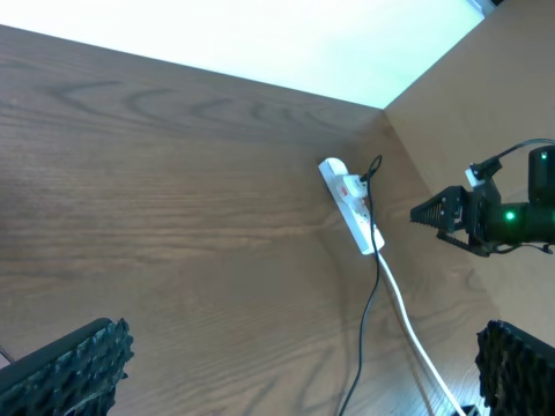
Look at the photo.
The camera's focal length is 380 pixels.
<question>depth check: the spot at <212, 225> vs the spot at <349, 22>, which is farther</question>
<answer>the spot at <349, 22></answer>
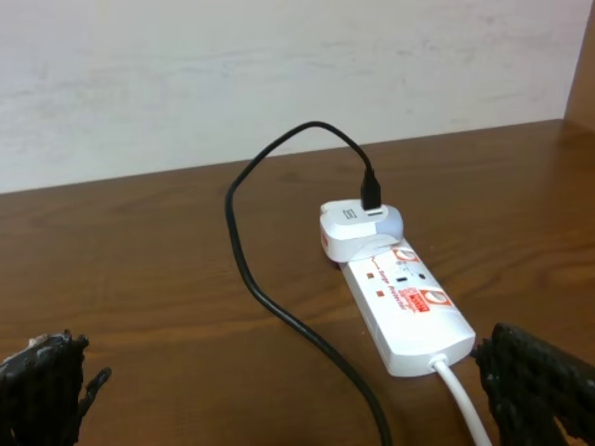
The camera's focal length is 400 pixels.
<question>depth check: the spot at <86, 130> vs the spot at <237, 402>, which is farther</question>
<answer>the spot at <86, 130></answer>
